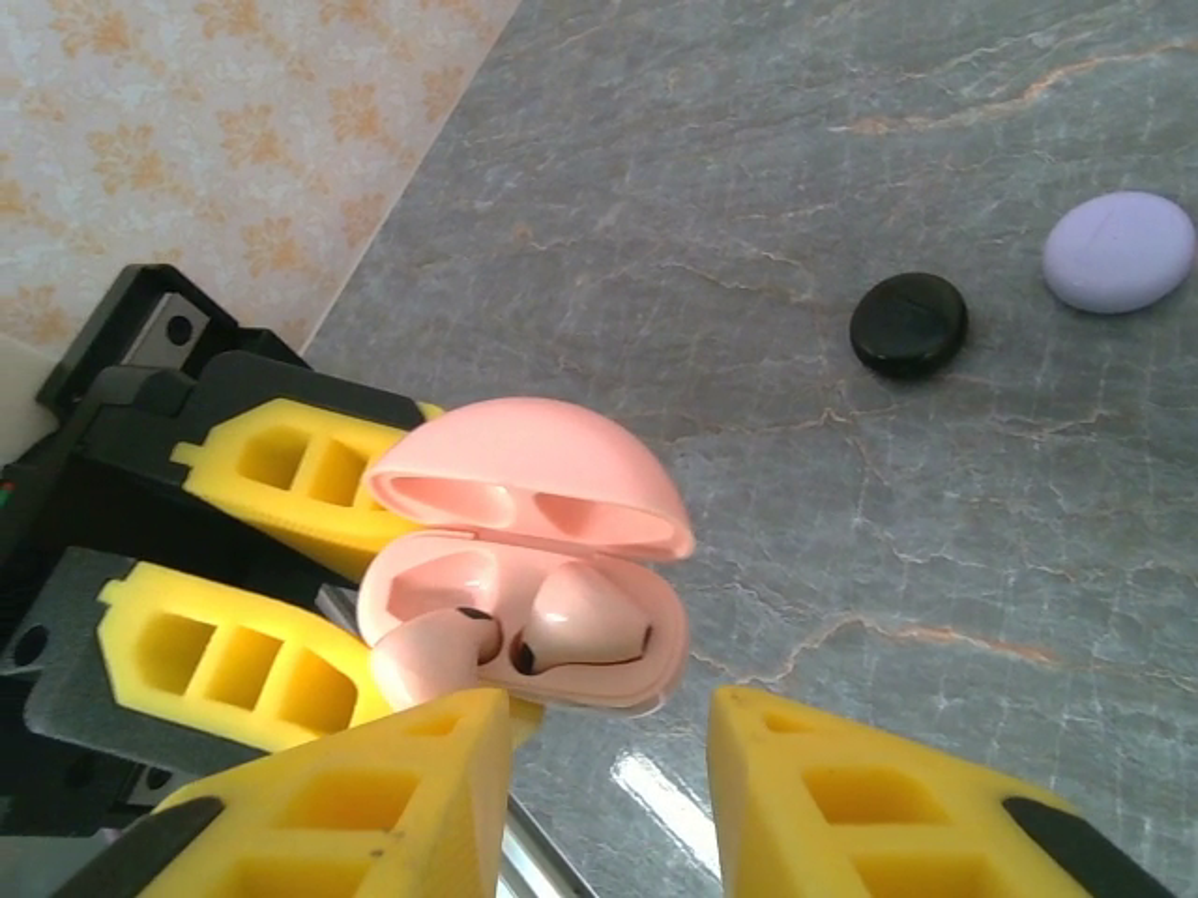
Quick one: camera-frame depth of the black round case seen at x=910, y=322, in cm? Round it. ~31 centimetres
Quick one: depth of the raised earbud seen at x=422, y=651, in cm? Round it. ~10 centimetres
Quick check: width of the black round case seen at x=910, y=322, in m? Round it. ~0.05 metres
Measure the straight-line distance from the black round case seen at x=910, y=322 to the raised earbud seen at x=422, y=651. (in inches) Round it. ~11 inches
